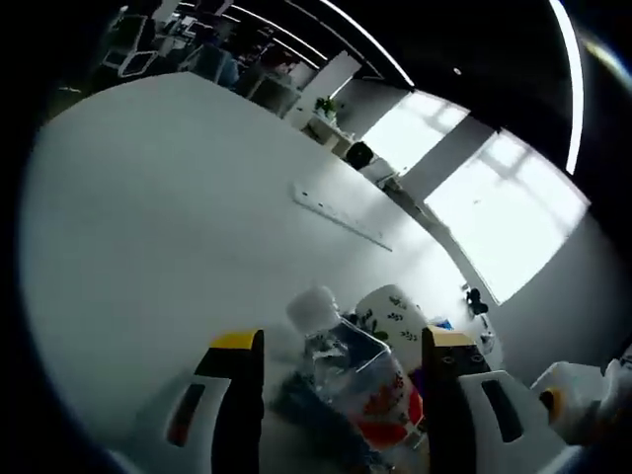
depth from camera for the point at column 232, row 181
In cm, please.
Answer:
23.4 cm
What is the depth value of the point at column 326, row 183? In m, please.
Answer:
0.497 m
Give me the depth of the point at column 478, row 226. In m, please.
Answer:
2.141 m
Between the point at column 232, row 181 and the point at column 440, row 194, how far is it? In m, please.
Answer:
2.960 m
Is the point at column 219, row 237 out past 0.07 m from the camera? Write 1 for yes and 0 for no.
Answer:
1
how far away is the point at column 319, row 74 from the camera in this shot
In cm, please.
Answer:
388.5 cm
